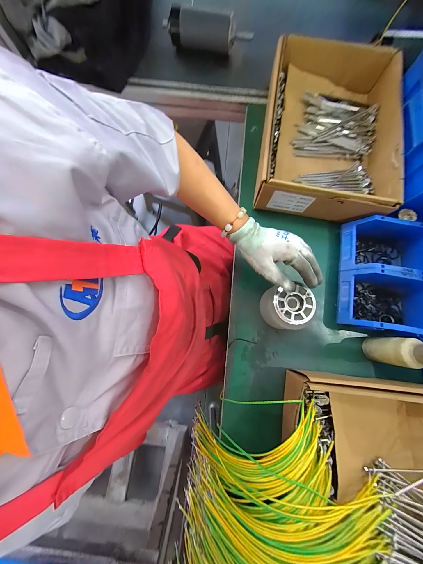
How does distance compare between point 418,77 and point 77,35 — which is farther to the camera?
point 77,35

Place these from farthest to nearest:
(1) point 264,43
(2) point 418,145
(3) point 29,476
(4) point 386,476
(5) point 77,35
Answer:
(1) point 264,43
(5) point 77,35
(2) point 418,145
(4) point 386,476
(3) point 29,476

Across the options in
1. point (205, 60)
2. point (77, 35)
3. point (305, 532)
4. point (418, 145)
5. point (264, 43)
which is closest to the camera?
point (305, 532)

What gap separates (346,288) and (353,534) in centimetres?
36.6

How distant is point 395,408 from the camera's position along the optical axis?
0.375 metres

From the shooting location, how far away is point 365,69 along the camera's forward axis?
1.588 feet

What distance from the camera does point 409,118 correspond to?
40.9cm

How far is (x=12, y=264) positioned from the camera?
0.109 metres

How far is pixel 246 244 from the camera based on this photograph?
0.337 metres

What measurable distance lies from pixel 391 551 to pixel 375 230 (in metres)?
0.516

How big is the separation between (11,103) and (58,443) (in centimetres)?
21.3

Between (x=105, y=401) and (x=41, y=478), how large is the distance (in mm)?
64

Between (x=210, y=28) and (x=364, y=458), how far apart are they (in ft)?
3.300

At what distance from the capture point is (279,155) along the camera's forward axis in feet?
1.513

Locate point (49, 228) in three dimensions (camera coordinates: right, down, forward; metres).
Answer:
(-0.090, -0.030, 0.117)

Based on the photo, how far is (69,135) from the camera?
125mm

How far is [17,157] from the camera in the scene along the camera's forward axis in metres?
0.107

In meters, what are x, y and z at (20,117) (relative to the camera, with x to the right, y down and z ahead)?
(-0.101, -0.087, 0.112)

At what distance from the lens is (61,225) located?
122 mm

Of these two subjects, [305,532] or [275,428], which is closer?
[305,532]

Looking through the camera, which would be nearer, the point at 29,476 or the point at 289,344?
the point at 29,476

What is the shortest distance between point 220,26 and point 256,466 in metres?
0.969

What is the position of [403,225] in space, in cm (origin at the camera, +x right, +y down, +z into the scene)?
(37.1, -10.9, 40.8)
